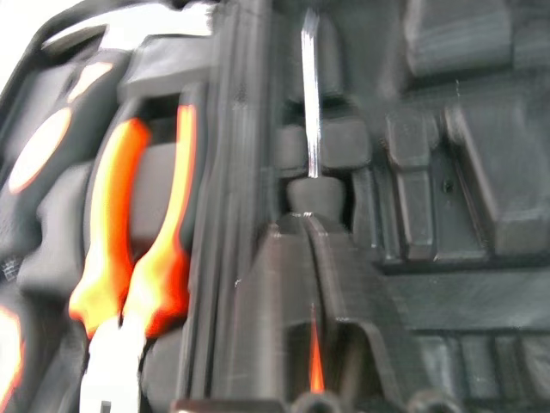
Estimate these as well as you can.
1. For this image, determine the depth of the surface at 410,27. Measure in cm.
12.7 centimetres
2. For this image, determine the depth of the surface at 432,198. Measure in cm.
10.4 centimetres
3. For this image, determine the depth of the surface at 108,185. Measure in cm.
13.5 centimetres
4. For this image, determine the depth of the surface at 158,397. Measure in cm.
9.8 centimetres
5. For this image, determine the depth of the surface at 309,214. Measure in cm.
10.8 centimetres
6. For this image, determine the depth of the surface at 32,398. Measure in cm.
11.0 centimetres
